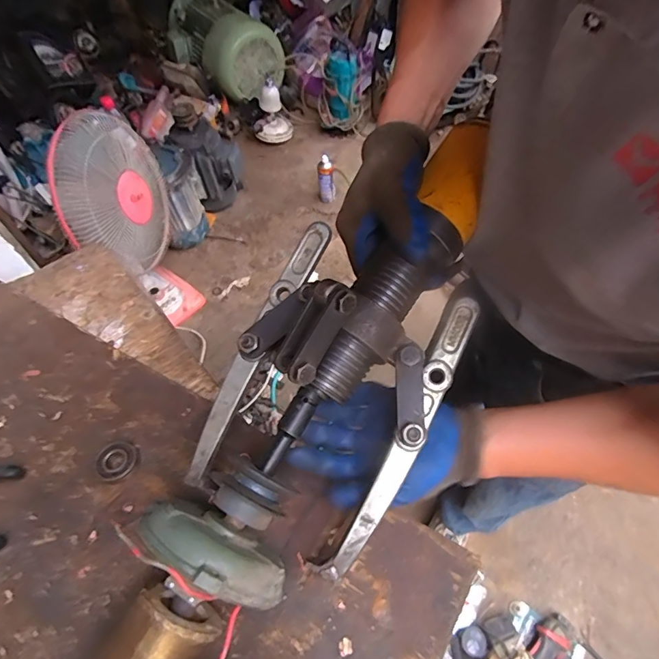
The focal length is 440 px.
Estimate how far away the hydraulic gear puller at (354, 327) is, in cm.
39.3
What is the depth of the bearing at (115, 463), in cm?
43.3
